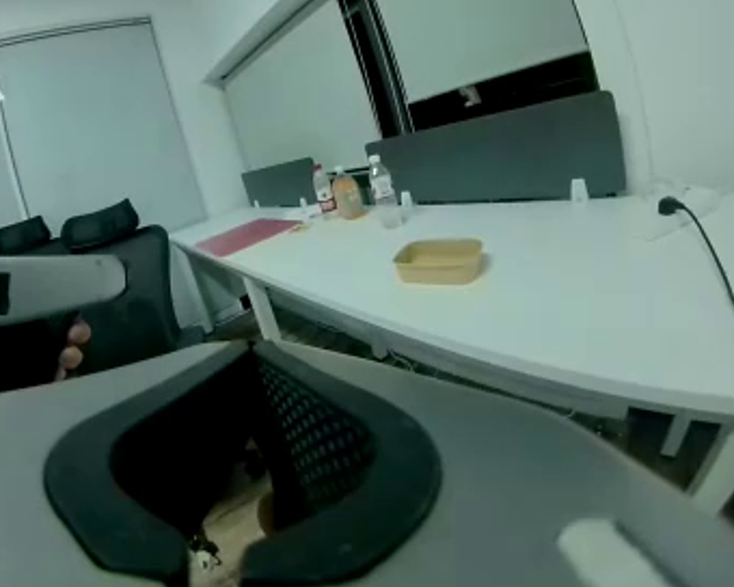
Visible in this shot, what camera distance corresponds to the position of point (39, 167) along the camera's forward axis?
1.190 metres

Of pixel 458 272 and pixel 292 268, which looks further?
pixel 292 268

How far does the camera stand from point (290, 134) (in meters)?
1.682

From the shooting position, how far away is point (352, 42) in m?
1.151

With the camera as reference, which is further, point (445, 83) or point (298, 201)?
point (298, 201)

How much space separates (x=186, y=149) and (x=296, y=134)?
900 mm

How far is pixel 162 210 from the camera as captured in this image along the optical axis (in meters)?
1.841

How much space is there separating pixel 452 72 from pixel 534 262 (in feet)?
2.721

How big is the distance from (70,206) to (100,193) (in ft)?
0.709

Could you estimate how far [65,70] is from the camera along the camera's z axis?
110.4 centimetres

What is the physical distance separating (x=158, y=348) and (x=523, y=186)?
1279 millimetres

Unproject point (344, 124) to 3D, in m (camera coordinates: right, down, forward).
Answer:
(-0.071, -0.785, 1.412)

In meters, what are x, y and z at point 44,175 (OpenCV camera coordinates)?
(-1.902, -0.577, 1.225)

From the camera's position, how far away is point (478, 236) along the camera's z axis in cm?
80.5

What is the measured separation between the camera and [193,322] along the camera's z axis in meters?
2.085

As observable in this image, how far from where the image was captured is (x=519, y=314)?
0.524 m

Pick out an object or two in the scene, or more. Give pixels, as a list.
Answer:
- container (439, 262)

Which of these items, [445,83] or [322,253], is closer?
[322,253]
